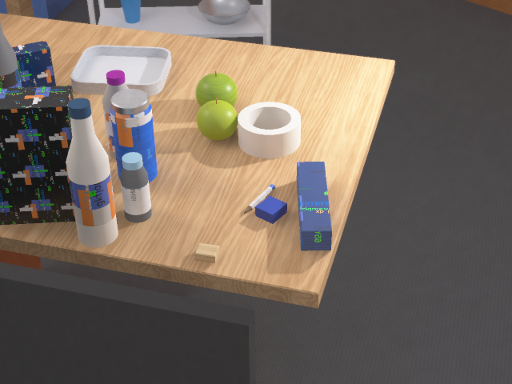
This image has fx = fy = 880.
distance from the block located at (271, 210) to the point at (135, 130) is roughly 0.25 m
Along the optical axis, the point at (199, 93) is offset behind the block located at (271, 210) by 0.23 m.
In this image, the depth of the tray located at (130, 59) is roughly 1.80 m.
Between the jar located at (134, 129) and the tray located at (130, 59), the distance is 0.46 m.
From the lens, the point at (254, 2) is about 3.91 m away.
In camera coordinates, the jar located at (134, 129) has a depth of 1.38 m.
